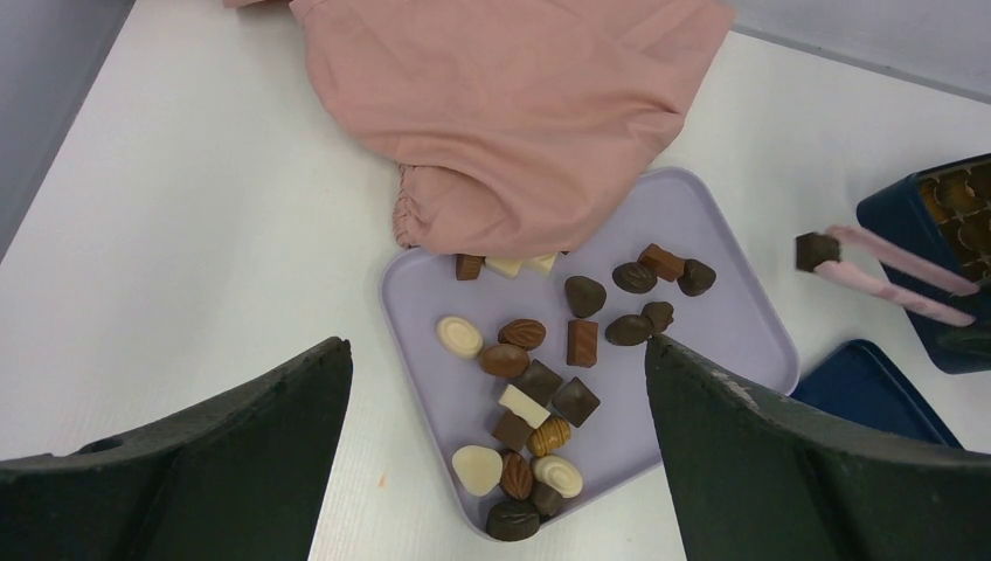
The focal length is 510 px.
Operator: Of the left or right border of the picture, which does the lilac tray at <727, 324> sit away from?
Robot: Left
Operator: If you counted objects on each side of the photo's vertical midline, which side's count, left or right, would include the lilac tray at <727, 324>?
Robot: Right
